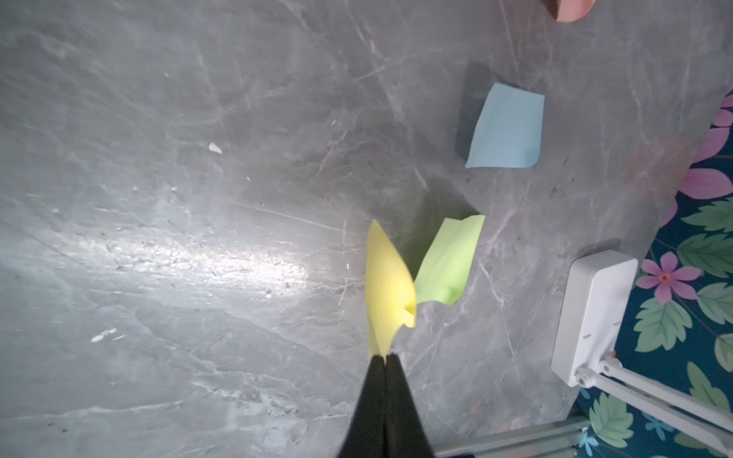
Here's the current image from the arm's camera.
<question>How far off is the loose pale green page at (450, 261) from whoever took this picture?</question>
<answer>200 mm</answer>
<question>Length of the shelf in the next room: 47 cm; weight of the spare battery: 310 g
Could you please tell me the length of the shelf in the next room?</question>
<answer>The shelf in the next room is 47 cm long.</answer>
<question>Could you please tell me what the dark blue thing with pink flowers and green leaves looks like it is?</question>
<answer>A floral-patterned fabric or covering</answer>
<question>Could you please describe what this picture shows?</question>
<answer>A dark gripper holds a yellow piece of paper above a grey marbled surface where green, blue and orange-pink pieces lie, with a white device and a floral-patterned fabric at the right.</answer>
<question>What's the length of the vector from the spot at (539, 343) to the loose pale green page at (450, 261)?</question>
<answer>172 mm</answer>
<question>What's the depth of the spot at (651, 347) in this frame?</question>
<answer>345 mm</answer>
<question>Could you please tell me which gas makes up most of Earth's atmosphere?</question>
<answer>Nitrogen makes up most of Earth's atmosphere.</answer>
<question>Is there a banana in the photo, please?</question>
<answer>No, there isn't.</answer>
